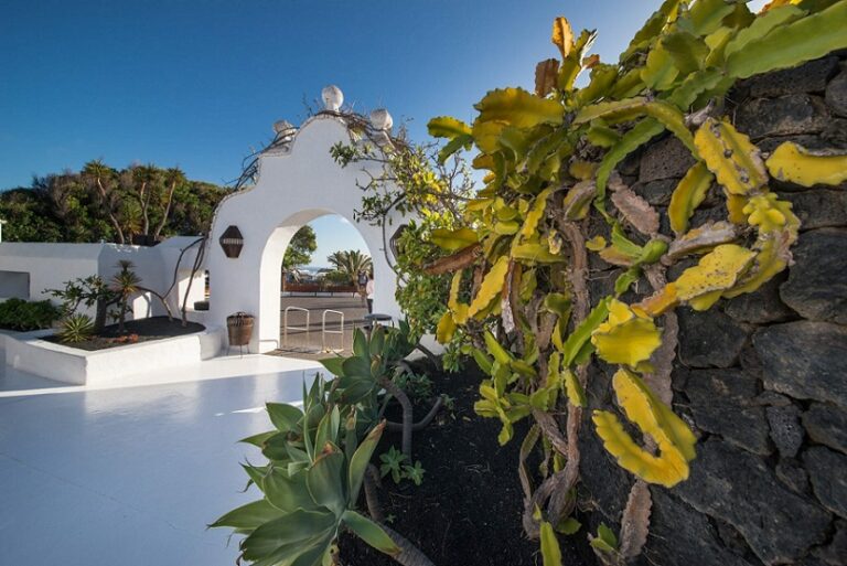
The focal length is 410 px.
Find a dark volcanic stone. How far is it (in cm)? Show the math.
Pixel: (752, 502)
Edge pixels: (693, 462), (814, 544)
Size in the image = √((814 - 693)² + (544 - 462)²) = 146 px
Actual size ≈ 42.4 cm
Distance from the camera = focal length × actual size / size in the image = 410 × 42.4 / 146 = 119.1 cm
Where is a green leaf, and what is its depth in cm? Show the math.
Pixel: (287, 533)
Edge pixels: (243, 548), (334, 516)
Size in the image = √((334 - 243)² + (548 - 516)²) = 96 px
Actual size ≈ 34.5 cm
Distance from the camera = focal length × actual size / size in the image = 410 × 34.5 / 96 = 147.3 cm
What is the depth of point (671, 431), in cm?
113.5
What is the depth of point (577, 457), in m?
1.562
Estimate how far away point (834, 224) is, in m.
1.094
